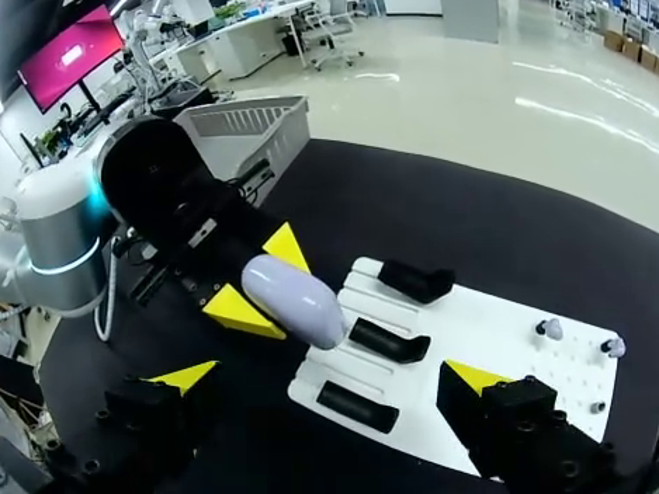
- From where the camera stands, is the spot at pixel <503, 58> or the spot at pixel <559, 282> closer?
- The spot at pixel <559, 282>.
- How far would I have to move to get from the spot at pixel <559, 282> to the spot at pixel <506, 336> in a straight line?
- About 8.9 cm.
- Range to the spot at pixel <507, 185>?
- About 32.0 cm.
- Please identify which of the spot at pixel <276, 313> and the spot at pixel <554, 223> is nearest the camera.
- The spot at pixel <276, 313>.
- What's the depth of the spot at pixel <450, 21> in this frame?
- About 271.7 cm.
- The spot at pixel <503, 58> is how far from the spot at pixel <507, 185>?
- About 323.1 cm.
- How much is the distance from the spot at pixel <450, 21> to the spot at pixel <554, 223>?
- About 394.9 cm.
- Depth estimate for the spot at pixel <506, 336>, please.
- About 21.9 cm.
